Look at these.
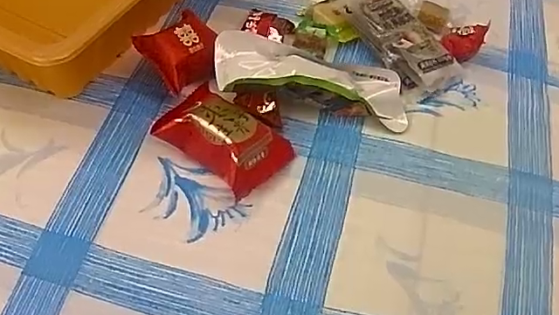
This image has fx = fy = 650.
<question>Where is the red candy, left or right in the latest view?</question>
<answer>Right</answer>
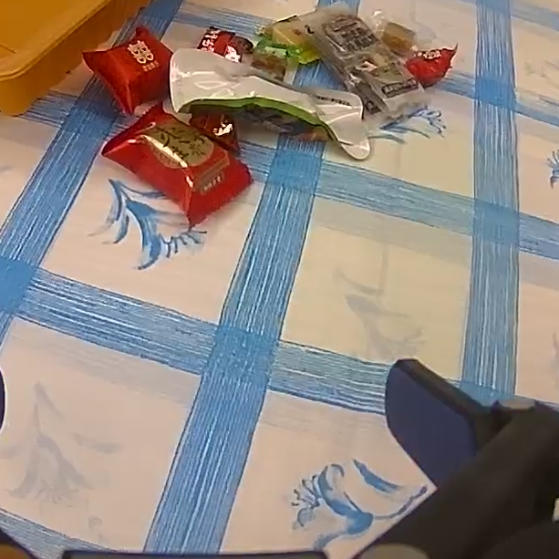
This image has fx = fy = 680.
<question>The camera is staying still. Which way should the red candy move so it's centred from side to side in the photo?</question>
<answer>Left</answer>
